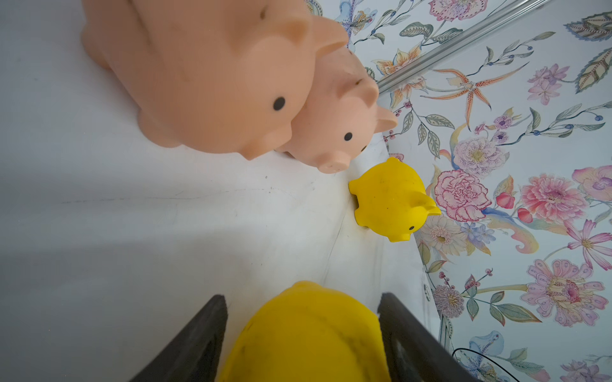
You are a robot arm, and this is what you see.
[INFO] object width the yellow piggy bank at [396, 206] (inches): 4.3
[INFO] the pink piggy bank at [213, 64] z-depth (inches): 3.2
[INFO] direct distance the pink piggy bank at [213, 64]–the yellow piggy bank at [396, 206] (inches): 10.9
